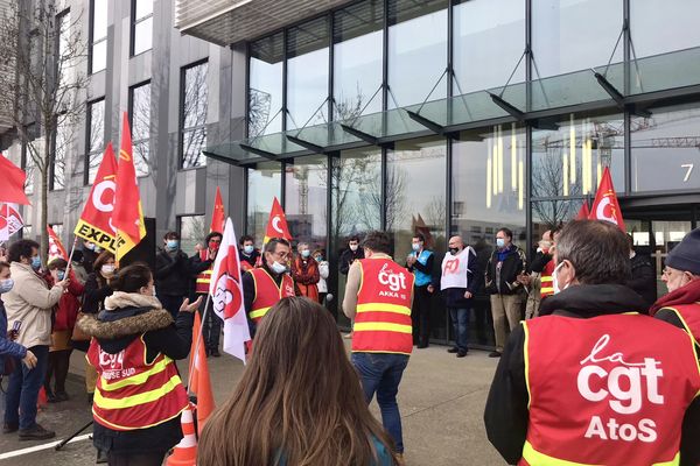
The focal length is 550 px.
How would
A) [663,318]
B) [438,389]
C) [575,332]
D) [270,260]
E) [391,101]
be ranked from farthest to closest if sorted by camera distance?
[391,101] → [438,389] → [270,260] → [663,318] → [575,332]

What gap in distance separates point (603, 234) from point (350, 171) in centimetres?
936

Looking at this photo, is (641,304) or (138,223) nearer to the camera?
(641,304)

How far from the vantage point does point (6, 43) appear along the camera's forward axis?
1310cm

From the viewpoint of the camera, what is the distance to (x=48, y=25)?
13922 millimetres

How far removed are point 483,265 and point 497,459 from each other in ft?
16.0

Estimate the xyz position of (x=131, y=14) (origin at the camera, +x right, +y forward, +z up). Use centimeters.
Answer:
(-622, 1574, 622)

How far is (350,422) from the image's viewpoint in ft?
4.96

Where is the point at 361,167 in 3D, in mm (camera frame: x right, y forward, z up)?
(222, 11094, 1322)

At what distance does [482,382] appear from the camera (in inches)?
274

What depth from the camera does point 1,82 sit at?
13344 millimetres

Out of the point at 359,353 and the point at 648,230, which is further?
the point at 648,230

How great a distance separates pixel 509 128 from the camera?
29.8 ft

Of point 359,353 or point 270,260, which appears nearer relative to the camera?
point 359,353

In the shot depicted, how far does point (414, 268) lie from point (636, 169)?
3.64m

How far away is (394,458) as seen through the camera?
5.08ft

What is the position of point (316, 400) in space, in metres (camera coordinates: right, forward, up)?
(-0.09, 1.51, -0.46)

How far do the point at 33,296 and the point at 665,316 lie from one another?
5517 millimetres

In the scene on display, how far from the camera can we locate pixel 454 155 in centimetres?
971

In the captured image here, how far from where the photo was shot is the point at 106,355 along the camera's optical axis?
3.36 meters

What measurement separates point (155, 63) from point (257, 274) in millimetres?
11535

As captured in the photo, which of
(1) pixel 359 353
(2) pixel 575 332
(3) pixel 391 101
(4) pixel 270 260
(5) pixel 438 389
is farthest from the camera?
(3) pixel 391 101

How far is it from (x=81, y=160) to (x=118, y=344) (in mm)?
15926
